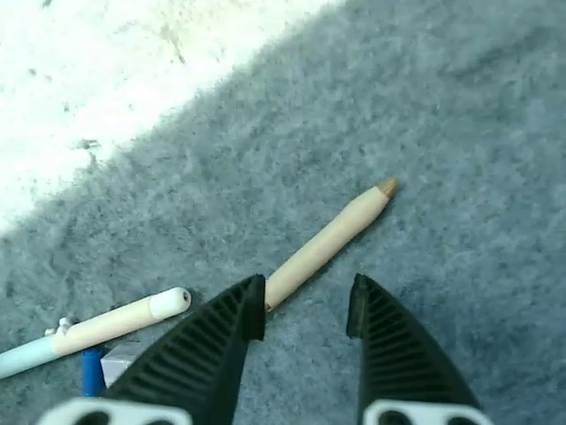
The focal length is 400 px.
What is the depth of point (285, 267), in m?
0.16
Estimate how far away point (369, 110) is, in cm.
14.8
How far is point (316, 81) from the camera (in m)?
0.15
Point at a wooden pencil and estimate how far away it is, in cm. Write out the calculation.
Location: (332, 238)
Edge pixels: (320, 231), (338, 251)
Size in the image = sqrt((338 - 320)**2 + (251 - 231)**2) = 27 px
Real size ~ 1.0 cm
Depth = focal length * real size / size in the image = 400 * 1.0 / 27 = 14.8 cm
